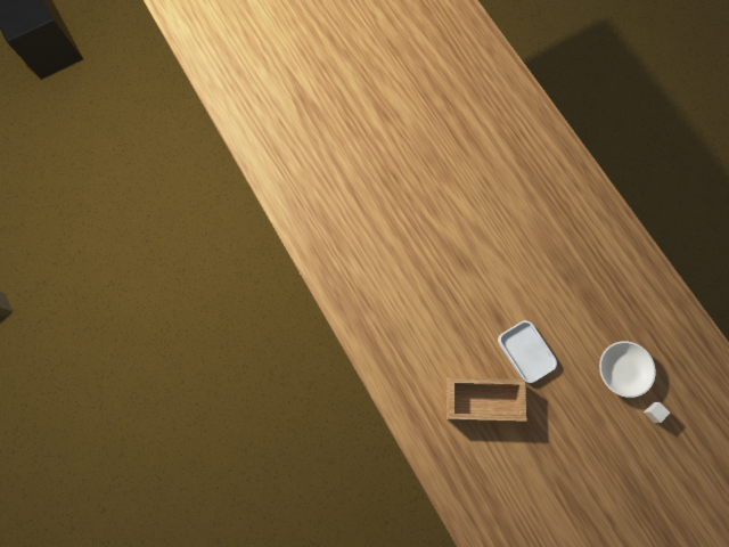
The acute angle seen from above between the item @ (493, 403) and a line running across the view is 2°.
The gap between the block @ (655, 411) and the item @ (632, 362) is 25 mm.
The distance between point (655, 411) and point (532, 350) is 219 mm.
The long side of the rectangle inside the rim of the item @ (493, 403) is 109 mm.
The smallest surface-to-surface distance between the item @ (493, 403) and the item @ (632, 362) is 132 mm.
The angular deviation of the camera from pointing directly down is 15°.
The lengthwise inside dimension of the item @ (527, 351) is 91 mm.
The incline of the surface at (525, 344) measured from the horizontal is 0°.
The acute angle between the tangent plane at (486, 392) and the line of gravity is 90°.
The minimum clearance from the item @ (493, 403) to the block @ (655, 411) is 208 mm.
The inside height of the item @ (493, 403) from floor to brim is 28 mm.
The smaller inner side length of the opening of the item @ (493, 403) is 50 mm.
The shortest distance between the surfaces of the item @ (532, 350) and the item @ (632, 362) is 70 mm.
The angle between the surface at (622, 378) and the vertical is 88°.
